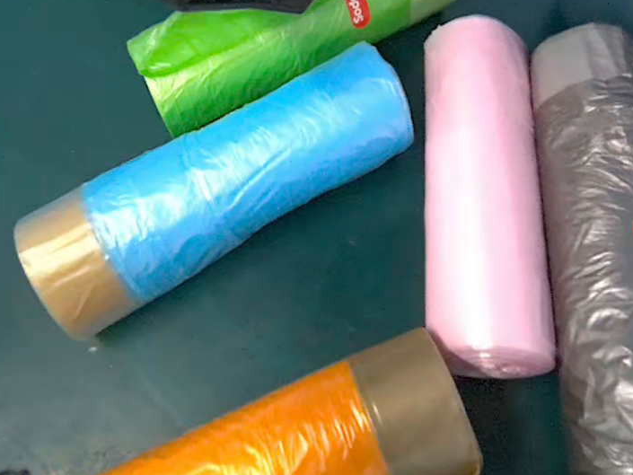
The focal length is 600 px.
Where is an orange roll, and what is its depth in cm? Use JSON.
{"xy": [345, 449], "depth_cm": 17.7}
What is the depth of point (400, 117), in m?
0.24
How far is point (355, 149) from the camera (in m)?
0.24
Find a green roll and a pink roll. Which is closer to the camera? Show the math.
Green roll: at (213, 59), depth ~ 25.6 cm
Pink roll: at (488, 295), depth ~ 20.0 cm
Depths: 20.0 < 25.6
Closer to the camera: pink roll
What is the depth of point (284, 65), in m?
0.27
